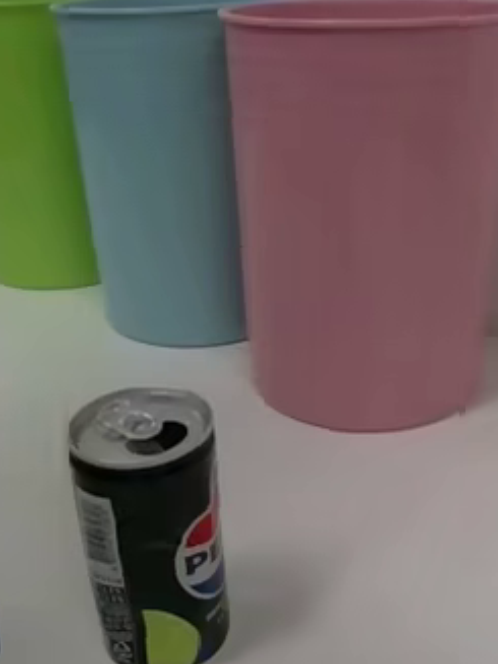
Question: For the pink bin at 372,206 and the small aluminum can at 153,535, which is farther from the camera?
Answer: The pink bin.

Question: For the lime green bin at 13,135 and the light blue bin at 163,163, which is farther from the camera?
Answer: The lime green bin.

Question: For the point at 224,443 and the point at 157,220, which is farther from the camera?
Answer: The point at 157,220.

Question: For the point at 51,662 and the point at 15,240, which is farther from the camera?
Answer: The point at 15,240.

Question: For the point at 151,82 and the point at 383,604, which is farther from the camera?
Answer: The point at 151,82.

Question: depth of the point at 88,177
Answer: 56.3 centimetres.

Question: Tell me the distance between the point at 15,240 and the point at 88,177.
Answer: 14.1 centimetres.

